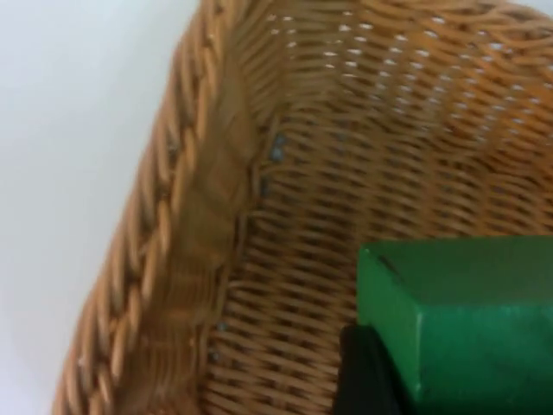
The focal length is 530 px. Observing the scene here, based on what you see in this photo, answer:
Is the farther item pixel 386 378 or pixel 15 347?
pixel 15 347

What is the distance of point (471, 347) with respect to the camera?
0.09 m

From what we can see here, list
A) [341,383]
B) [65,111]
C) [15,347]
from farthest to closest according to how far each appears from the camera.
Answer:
1. [65,111]
2. [15,347]
3. [341,383]

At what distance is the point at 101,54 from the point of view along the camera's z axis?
0.711ft

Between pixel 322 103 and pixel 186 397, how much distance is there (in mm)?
122

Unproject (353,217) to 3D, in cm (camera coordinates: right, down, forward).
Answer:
(2.9, 0.0, 21.0)

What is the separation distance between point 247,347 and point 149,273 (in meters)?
0.06

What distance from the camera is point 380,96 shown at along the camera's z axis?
21.0cm

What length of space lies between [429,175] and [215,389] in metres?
0.12

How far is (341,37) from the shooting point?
191mm

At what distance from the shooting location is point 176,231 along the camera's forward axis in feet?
0.49

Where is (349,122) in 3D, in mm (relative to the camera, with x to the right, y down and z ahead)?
(28, -39, 216)

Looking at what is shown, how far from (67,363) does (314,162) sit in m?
0.12

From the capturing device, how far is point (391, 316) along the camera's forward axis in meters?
0.10

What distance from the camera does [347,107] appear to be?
21.5 centimetres

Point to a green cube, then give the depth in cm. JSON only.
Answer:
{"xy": [467, 321], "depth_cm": 8.5}

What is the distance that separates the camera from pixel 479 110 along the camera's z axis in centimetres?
20.3

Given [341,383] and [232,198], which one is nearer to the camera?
[341,383]
